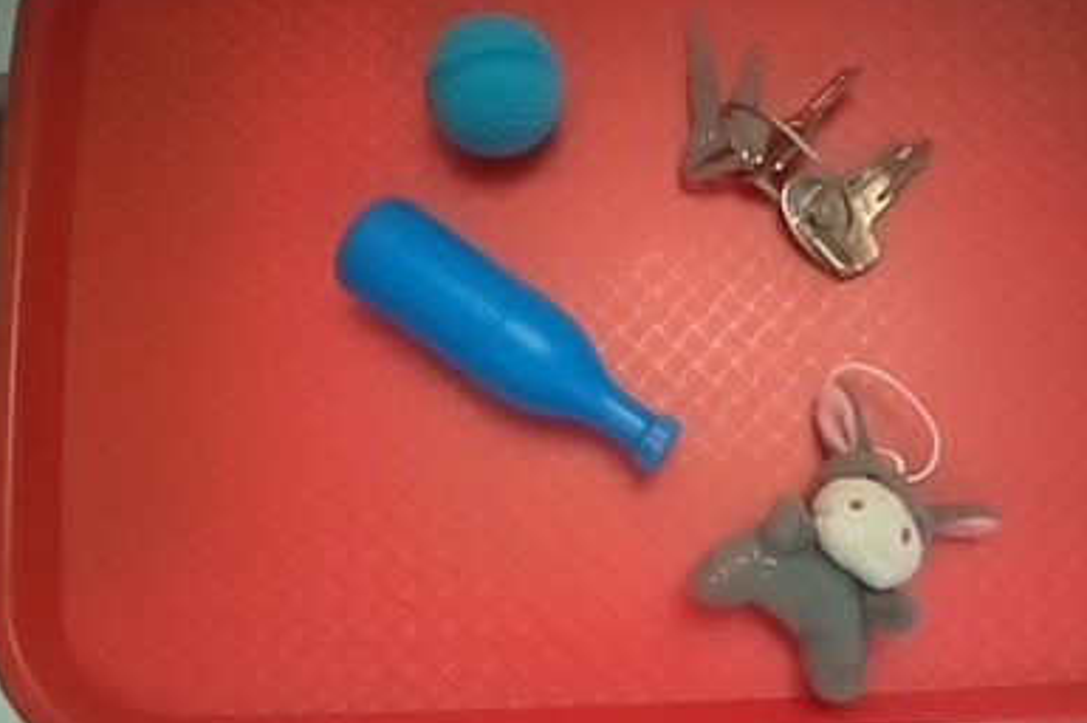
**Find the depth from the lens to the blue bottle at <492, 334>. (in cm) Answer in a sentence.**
The distance from the camera to the blue bottle at <492, 334> is 25.4 cm.

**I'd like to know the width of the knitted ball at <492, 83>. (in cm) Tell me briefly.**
The knitted ball at <492, 83> has a width of 3.7 cm.

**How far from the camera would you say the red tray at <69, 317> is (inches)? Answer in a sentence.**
The range from the camera to the red tray at <69, 317> is 11.1 in.

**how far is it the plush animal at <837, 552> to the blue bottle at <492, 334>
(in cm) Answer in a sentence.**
The estimated distance from the blue bottle at <492, 334> to the plush animal at <837, 552> is 11.0 cm.

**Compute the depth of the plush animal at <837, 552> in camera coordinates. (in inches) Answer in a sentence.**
The z-distance from the camera to the plush animal at <837, 552> is 9.4 in.

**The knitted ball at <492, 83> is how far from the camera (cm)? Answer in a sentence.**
Measured from the camera, the knitted ball at <492, 83> is 25.3 cm away.

